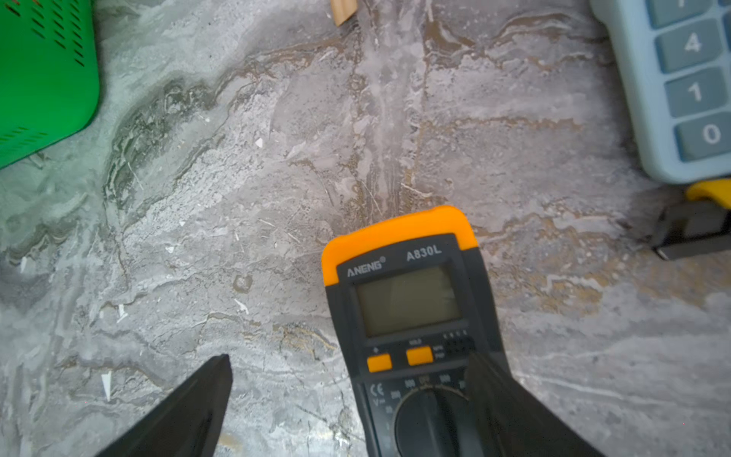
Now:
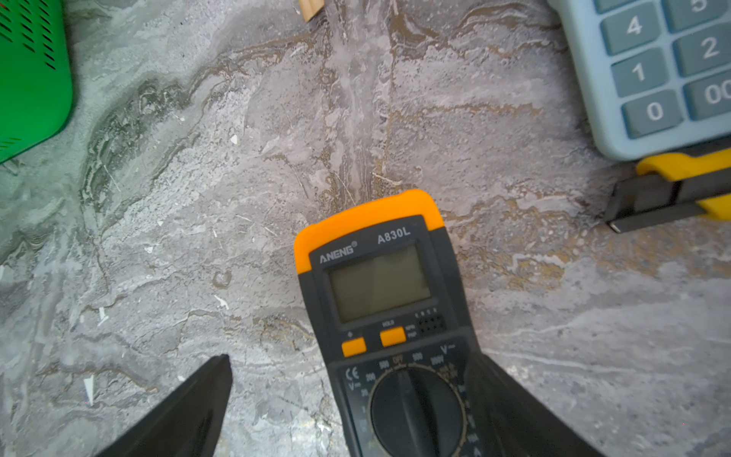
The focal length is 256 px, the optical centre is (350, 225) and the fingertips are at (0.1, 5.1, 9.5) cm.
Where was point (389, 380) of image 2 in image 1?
[414, 399]
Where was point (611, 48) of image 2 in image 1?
[666, 65]
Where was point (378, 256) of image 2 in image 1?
[407, 273]
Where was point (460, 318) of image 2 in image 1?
[491, 342]
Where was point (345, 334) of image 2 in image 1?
[371, 350]
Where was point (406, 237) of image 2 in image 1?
[437, 255]
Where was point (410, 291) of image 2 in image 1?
[439, 311]
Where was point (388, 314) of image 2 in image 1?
[415, 332]
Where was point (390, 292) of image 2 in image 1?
[418, 310]
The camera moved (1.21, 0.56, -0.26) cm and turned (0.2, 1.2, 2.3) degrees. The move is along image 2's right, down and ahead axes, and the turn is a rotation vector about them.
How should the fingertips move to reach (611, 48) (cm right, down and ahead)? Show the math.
Same point in image 1: (666, 65)
Lens distortion: small
With the camera's turn undone = (666, 65) rotated by (-0.2, -1.2, -2.3) degrees = (646, 58)
Disparity in x = 646 - 611 = 35 px
Pixels from centre = 646 - 350 = 296 px
Depth = (focal length × move right - pixels from centre × move ahead) / disparity = (256 × 1.21 - 296 × (-0.26)) / 35 = (309.76 - (-76.96)) / 35 = 386.72 / 35 = 11.0 cm
Right of the camera ≈ 11.3 cm
Down from the camera ≈ -7.1 cm
From the fingertips = (right, down, depth) - fingertips = (11.3, -7.1, 11.0) - (0.1, 5.1, 9.5) = (11.2, -12.2, 1.5) cm
Is that point where the fingertips would close? no
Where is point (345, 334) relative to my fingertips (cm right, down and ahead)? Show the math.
Same point in image 1: (371, 350)
Lens distortion: small
With the camera's turn undone = (371, 350) rotated by (-0.2, -1.2, -2.3) degrees = (371, 350)
Disparity in x = 371 - 345 = 26 px
Pixels from centre = 371 - 350 = 21 px
Depth = (focal length × move right - pixels from centre × move ahead) / disparity = (256 × 1.21 - 21 × (-0.26)) / 26 = (309.76 - (-5.46)) / 26 = 315.22 / 26 = 12.1 cm
Right of the camera ≈ -0.2 cm
Down from the camera ≈ 4.8 cm
From the fingertips = (right, down, depth) - fingertips = (-0.2, 4.8, 12.1) - (0.1, 5.1, 9.5) = (-0.3, -0.3, 2.6) cm
Is that point where the fingertips would close? no
